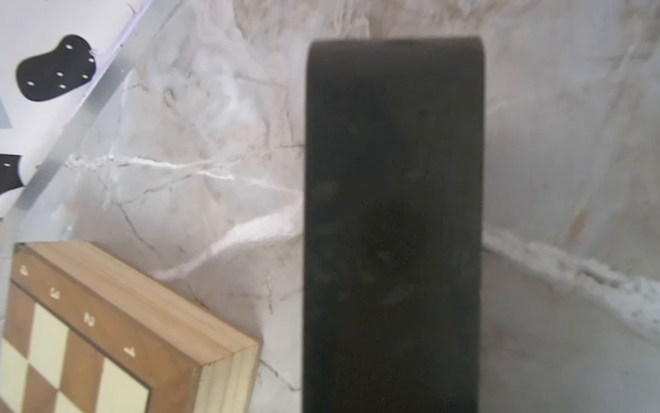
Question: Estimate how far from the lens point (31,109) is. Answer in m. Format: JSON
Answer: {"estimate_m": 0.246}

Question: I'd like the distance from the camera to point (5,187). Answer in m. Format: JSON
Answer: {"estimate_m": 0.283}

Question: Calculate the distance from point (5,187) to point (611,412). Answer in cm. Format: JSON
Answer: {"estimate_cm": 35.8}

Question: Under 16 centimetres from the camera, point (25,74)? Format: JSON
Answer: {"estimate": false}

